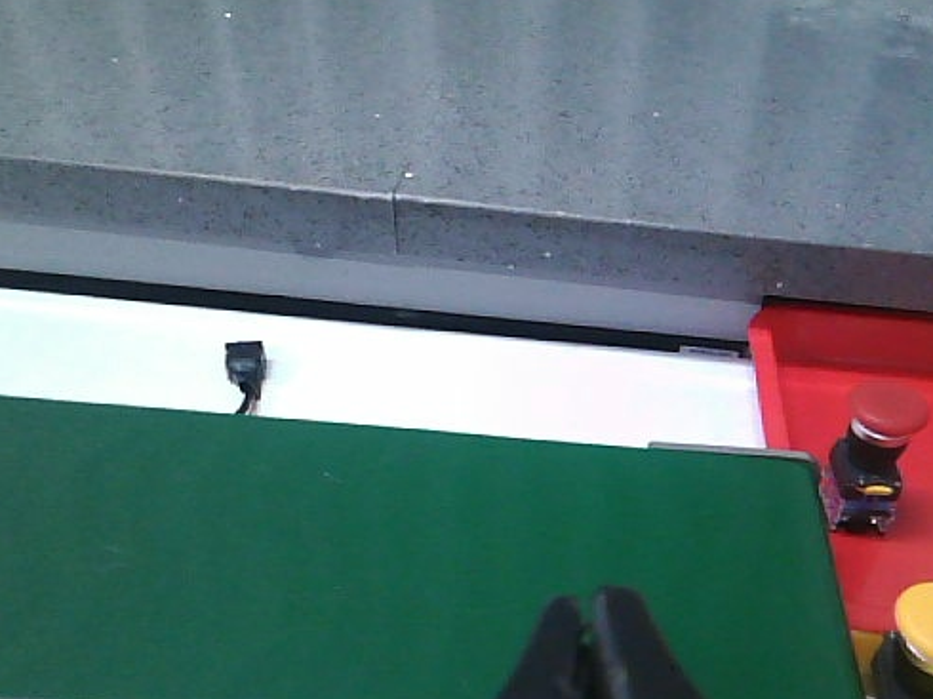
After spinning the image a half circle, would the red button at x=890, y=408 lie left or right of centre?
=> Left.
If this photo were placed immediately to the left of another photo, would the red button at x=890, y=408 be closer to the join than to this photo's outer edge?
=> Yes.
